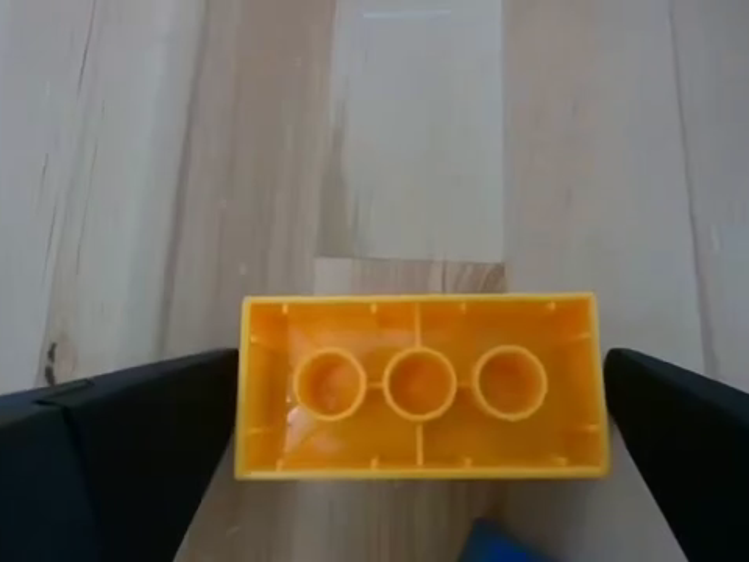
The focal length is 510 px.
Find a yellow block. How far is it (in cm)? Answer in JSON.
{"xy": [420, 384], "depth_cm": 8.9}
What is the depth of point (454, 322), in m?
0.093
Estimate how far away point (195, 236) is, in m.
0.110
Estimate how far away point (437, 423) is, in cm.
8.9
